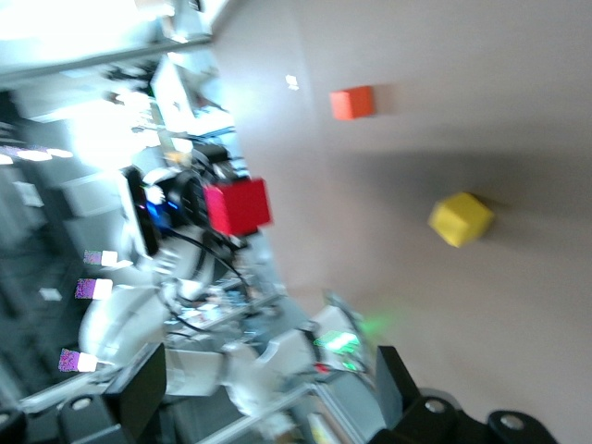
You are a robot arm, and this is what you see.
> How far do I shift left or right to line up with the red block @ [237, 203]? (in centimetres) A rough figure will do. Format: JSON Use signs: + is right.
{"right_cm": -5}
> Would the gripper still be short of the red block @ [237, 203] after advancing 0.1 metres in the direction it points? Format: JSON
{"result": true}
